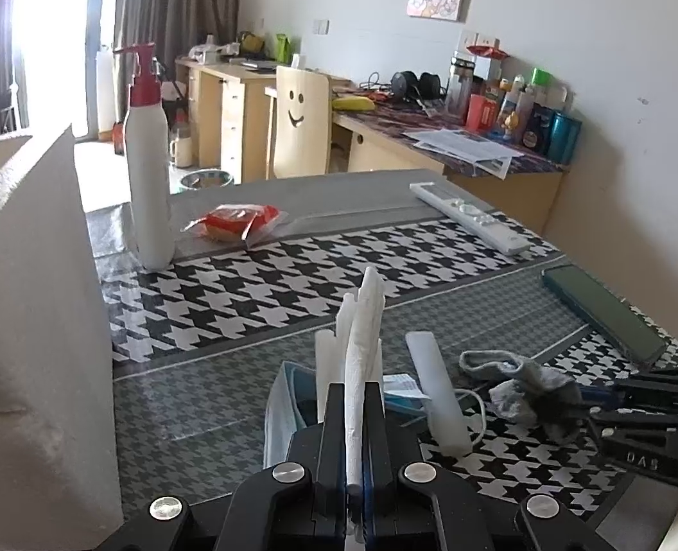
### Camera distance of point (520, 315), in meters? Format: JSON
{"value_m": 0.349}

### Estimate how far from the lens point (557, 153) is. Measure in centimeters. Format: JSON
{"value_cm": 100.0}

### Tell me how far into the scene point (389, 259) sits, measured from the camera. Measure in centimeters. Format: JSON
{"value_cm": 40.1}

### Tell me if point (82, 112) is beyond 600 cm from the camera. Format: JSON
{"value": false}

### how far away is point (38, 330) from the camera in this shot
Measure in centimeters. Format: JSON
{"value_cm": 11.0}

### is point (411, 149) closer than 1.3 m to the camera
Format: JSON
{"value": true}

